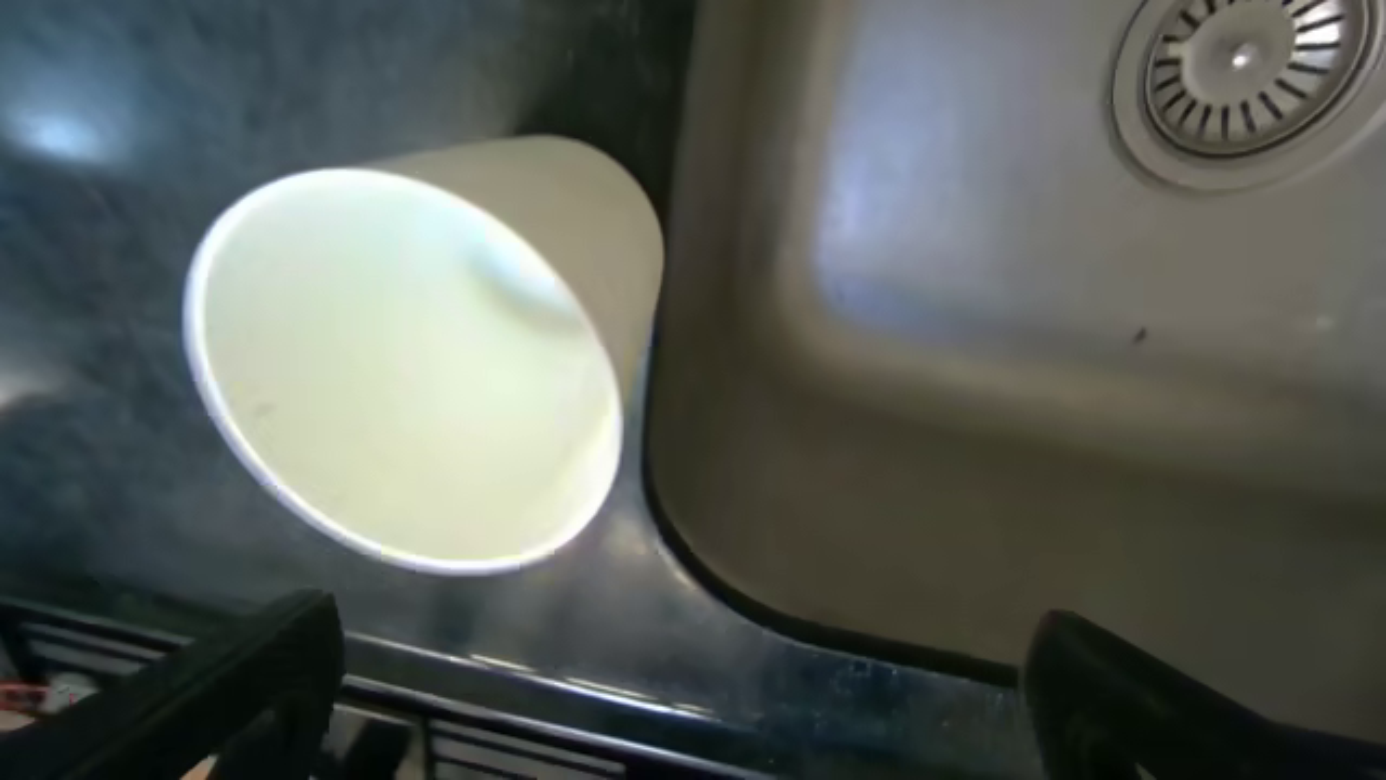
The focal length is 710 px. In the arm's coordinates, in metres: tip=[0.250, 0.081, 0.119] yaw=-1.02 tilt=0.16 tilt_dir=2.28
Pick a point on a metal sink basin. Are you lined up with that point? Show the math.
Metal sink basin: pixel (1157, 404)
Going straight down, the gripper lands at: (763, 300)
Error right in the picture ≈ 0.142 m
Error up in the picture ≈ -0.050 m
Picture right, in the arm's axes = (cos(yaw), sin(yaw)) = (cos(-1.02), sin(-1.02)) = (0.523, -0.852)
Picture up, in the arm's axes = (-sin(yaw), cos(yaw)) = (0.852, 0.523)
Move = error right × picture right + error up × picture up = 0.142 × (0.523, -0.852) + (-0.050) × (0.852, 0.523) = (0.032, -0.147) m
Target = tip + move = (0.250, 0.081) + (0.032, -0.147) = (0.282, -0.066) m
Length of the move = √(0.032² + (-0.147)²) = 0.150 m
Lined up (within 0.02 m)? 0.150 ≥ 0.02, so no
